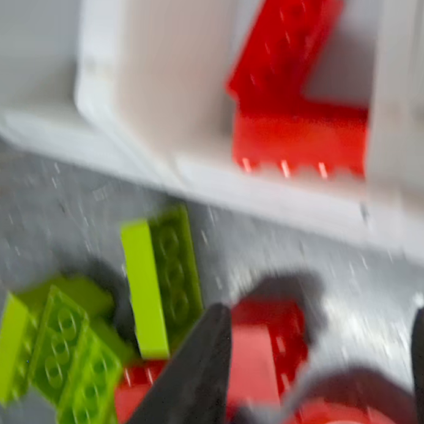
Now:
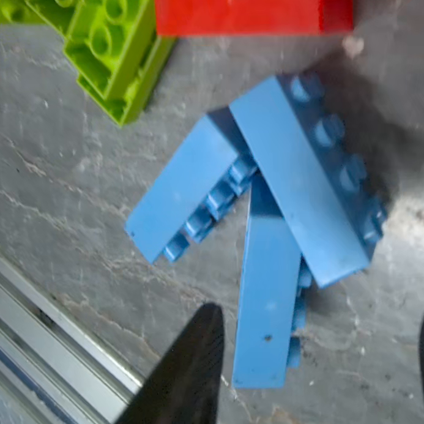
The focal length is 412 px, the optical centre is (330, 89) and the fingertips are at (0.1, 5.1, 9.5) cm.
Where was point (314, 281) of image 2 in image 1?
out of view
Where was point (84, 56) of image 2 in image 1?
out of view
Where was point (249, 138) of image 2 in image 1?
out of view
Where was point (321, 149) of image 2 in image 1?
out of view
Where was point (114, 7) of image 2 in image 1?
[89, 391]
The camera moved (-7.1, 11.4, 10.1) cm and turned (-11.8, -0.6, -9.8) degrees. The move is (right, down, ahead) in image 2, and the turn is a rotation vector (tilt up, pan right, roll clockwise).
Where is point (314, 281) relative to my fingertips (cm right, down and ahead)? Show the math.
Match in image 1: out of view, so can't triangulate
Depth ≈ 17.0 cm
Right of the camera ≈ -0.7 cm
Down from the camera ≈ 7.4 cm
From the fingertips = (right, down, depth) - fingertips = (-0.7, 7.4, 17.0) - (0.1, 5.1, 9.5) = (-0.8, 2.3, 7.5) cm
Between the fingers? no
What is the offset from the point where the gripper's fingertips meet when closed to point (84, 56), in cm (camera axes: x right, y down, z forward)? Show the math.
Match in image 1: out of view, so can't triangulate
Depth ≈ 17.2 cm
Right of the camera = (x - centre x) · depth / focal length = (84 - 330) · 17.2 / 412 = -10.3 cm
Down from the camera = (y - centre y) · depth / focal length = (56 - 89) · 17.2 / 412 = -1.4 cm
From the fingertips = (right, down, depth) - fingertips = (-10.3, -1.4, 17.2) - (0.1, 5.1, 9.5) = (-10.4, -6.5, 7.7) cm
Between the fingers? no
